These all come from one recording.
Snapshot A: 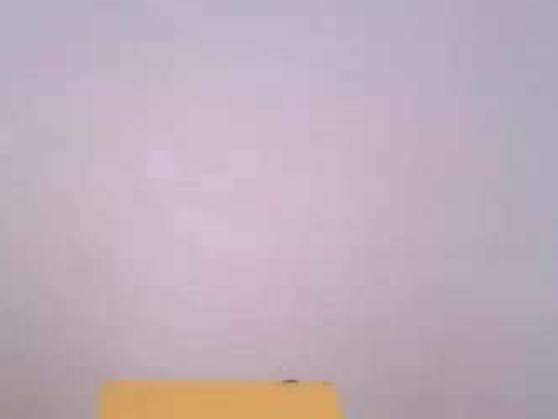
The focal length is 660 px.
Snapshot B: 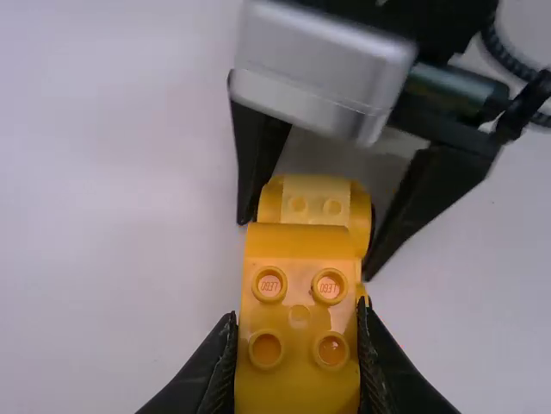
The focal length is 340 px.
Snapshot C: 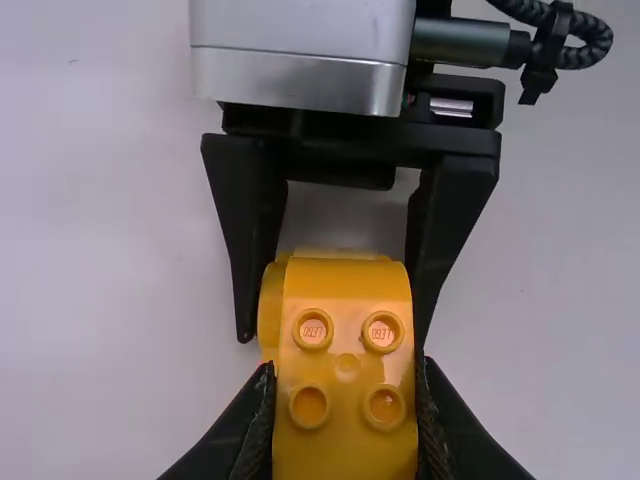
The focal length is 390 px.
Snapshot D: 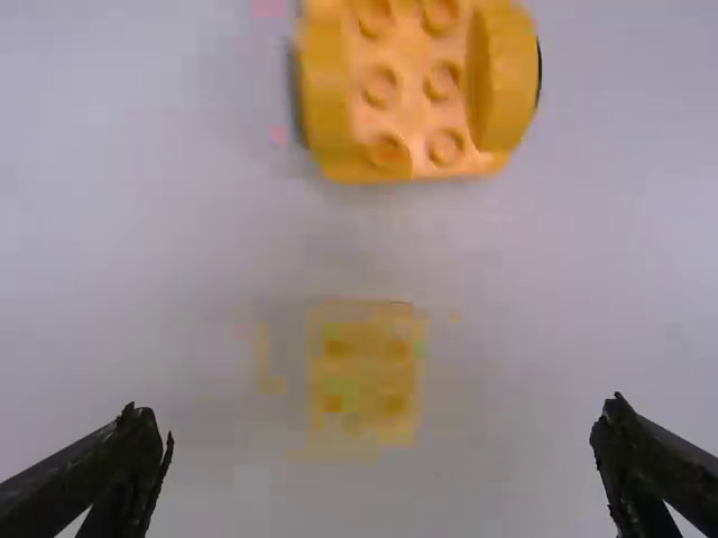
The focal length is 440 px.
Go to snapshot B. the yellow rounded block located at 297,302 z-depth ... 90 mm
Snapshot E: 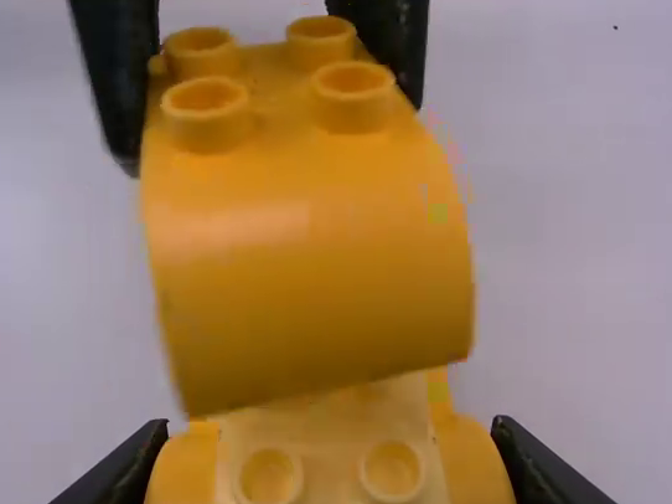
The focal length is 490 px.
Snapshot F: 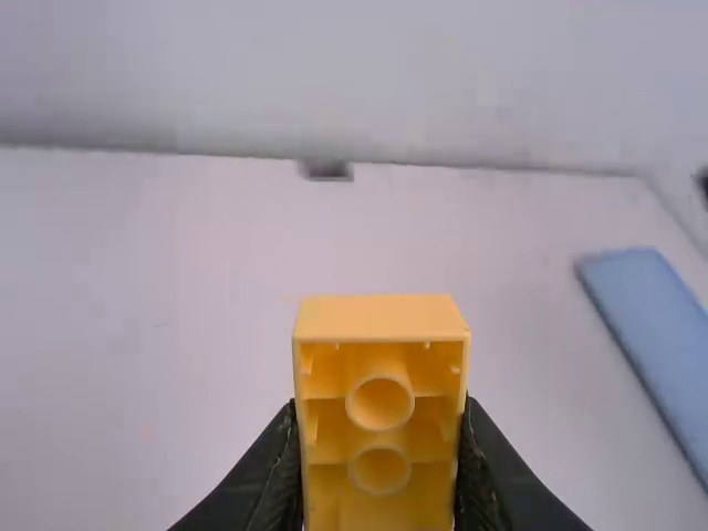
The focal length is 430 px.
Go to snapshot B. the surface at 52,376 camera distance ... 174 mm
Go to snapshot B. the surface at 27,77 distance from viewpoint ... 231 mm
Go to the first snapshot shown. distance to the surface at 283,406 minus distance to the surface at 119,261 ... -133 mm
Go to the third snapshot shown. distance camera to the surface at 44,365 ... 163 mm
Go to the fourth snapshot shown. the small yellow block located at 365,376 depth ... 124 mm
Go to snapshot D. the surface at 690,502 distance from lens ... 68 mm
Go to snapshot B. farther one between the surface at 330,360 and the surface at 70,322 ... The surface at 70,322
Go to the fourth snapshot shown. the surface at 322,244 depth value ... 135 mm
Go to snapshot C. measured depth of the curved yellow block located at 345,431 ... 86 mm
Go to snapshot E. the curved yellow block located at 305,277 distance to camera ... 51 mm
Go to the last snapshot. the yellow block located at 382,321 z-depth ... 84 mm
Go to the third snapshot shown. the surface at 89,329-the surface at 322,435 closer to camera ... The surface at 322,435
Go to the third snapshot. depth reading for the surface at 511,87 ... 243 mm
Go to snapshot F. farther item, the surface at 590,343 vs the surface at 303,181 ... The surface at 590,343
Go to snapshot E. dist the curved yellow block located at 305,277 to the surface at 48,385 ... 98 mm
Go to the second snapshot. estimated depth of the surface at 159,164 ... 209 mm
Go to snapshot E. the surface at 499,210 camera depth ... 161 mm
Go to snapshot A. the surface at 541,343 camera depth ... 271 mm
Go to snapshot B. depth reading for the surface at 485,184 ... 200 mm
